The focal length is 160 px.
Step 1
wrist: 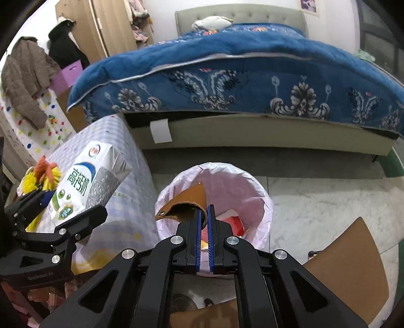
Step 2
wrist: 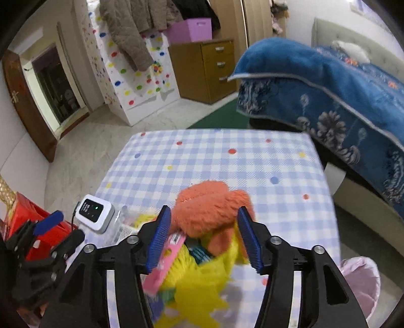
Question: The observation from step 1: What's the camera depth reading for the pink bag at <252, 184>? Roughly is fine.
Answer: roughly 14 in

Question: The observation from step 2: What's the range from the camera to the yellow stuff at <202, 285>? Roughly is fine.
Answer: roughly 4 in

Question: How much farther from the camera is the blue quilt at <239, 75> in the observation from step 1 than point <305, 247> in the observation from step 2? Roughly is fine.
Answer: 9 in

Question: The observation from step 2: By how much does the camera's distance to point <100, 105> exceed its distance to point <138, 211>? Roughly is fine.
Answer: roughly 79 in

